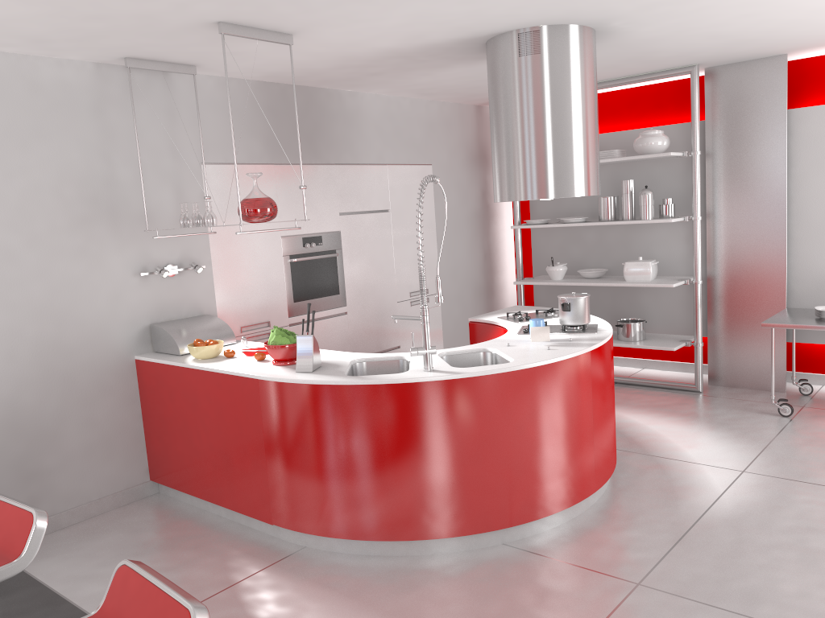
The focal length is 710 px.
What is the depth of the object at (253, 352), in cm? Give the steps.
Edges: (242, 352), (267, 350)
Physical size ≈ 14.5 cm
Size in pixels = √((267 − 242)² + (352 − 350)²) = 25 px
Depth = focal length × physical size ÷ size in pixels = 710 × 14.5 ÷ 25 = 411.8 cm
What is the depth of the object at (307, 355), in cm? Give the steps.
Edges: (308, 334), (308, 372)
Physical size ≈ 18.8 cm
Size in pixels = 372 − 334 = 38 px
Depth = focal length × physical size ÷ size in pixels = 710 × 18.8 ÷ 38 = 351.3 cm
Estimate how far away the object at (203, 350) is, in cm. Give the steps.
Edges: (187, 348), (223, 344)
Physical size ≈ 20.9 cm
Size in pixels = √((223 − 187)² + (348 − 344)²) = 36 px
Depth = focal length × physical size ÷ size in pixels = 710 × 20.9 ÷ 36 = 412.2 cm
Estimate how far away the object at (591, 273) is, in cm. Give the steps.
Edges: (578, 272), (607, 271)
Physical size ≈ 26.4 cm
Size in pixels = √((607 − 578)² + (272 − 271)²) = 29 px
Depth = focal length × physical size ÷ size in pixels = 710 × 26.4 ÷ 29 = 646.3 cm
